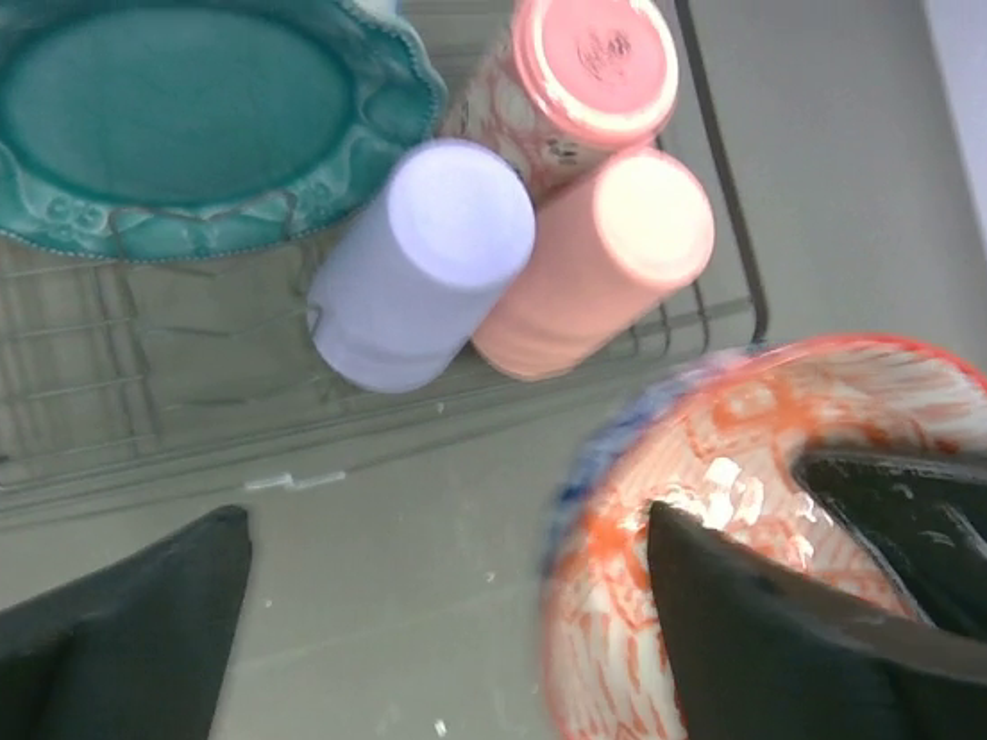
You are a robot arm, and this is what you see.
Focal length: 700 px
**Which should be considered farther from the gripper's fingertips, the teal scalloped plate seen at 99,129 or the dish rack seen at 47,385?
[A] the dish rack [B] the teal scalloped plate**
[A] the dish rack

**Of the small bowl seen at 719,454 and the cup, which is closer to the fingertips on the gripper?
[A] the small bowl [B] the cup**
[A] the small bowl

